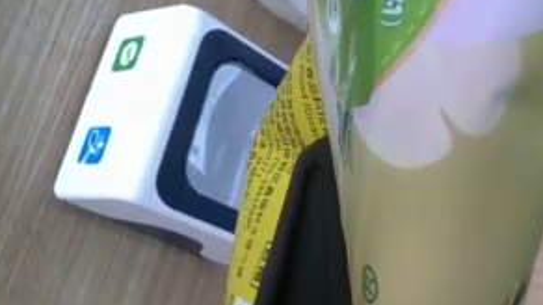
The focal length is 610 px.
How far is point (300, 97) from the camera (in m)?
0.122
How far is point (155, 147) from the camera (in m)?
0.247
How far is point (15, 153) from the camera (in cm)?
26.2
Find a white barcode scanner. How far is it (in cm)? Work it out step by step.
Position in the image: (185, 79)
Edges: (139, 225), (215, 19)
Span in pixels = sqrt((215 - 139)^2 + (225 - 19)^2) = 220 px
Real span ≈ 9.8 cm
Distance = focal length * real span / span in pixels = 610 * 9.8 / 220 = 27.2 cm
